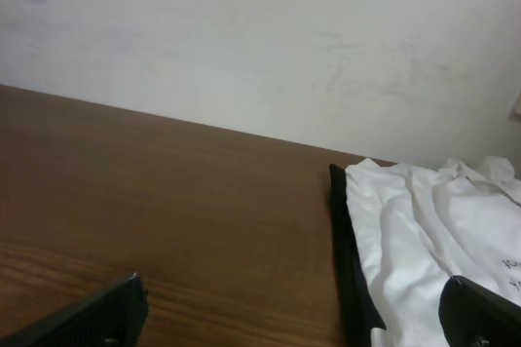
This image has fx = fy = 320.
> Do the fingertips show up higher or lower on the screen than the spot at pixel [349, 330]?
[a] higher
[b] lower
[a]
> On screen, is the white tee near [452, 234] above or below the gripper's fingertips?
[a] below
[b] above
[b]
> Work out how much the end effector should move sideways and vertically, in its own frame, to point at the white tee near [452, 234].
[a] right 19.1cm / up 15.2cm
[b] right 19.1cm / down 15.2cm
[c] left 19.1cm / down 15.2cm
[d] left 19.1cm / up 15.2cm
[b]
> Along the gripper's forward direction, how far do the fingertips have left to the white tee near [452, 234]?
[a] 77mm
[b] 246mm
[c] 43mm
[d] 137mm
[b]
